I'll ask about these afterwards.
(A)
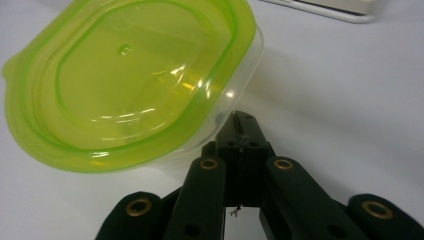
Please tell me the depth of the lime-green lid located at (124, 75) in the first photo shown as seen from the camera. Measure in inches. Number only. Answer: 6.3
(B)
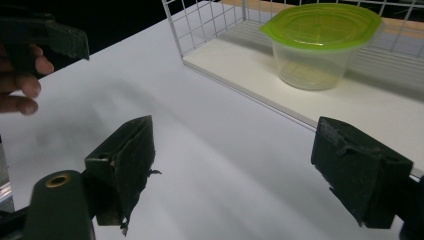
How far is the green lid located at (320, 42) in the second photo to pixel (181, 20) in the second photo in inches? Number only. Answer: 15.0
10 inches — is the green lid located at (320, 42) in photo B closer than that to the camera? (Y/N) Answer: Y
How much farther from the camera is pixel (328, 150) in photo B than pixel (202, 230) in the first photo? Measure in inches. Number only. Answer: 1.5
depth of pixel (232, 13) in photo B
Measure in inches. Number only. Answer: 18.1
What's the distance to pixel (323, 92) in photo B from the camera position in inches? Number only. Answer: 9.4
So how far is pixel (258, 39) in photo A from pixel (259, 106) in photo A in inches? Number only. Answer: 2.1
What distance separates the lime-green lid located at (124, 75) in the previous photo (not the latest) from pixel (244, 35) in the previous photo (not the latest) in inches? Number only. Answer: 3.6
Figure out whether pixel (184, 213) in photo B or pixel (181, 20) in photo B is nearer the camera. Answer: pixel (184, 213) in photo B
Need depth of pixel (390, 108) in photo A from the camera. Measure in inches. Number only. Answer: 4.6
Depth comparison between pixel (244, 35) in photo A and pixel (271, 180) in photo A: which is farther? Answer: pixel (244, 35) in photo A
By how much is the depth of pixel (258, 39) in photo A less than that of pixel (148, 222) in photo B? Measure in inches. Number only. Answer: 1.4
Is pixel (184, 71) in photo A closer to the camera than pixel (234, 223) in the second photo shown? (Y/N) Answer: Y
